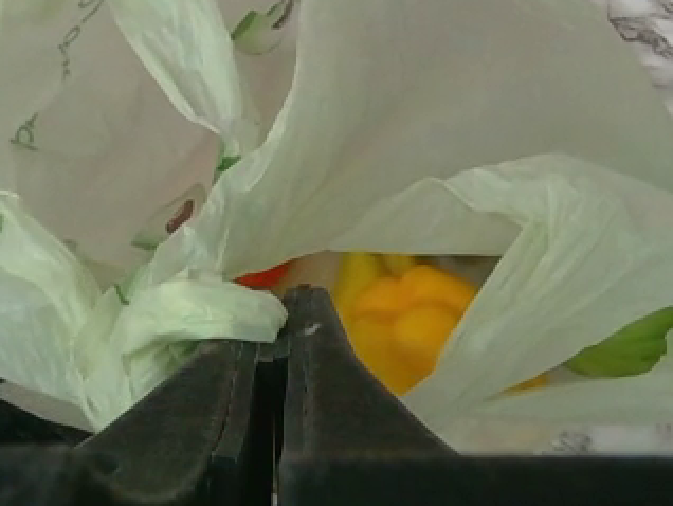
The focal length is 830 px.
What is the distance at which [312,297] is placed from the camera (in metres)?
0.136

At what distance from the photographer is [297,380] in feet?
0.327

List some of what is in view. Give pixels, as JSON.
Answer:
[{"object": "grocery bag", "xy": [441, 87]}]

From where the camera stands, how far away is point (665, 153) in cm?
37.2

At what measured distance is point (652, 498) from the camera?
3.4 cm

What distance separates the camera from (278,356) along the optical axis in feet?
0.356

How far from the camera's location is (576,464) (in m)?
0.035

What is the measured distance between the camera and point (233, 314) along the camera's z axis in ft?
0.385
